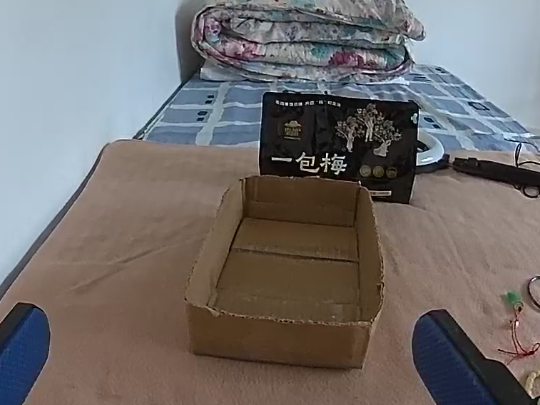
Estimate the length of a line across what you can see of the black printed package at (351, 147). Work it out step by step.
Real span ~ 23.6 cm
Endpoints: (260, 139), (416, 153)
Apparent span = sqrt((416 - 260)**2 + (153 - 139)**2) = 157 px
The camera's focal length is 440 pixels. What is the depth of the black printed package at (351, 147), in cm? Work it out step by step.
Depth = focal length * real span / apparent span = 440 * 23.6 / 157 = 66.1 cm
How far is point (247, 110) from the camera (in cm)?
109.9
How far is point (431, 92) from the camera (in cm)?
132.6
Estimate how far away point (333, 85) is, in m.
1.336
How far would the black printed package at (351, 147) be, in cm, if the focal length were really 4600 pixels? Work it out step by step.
Depth = focal length * real span / apparent span = 4600 * 23.6 / 157 = 691.5 cm
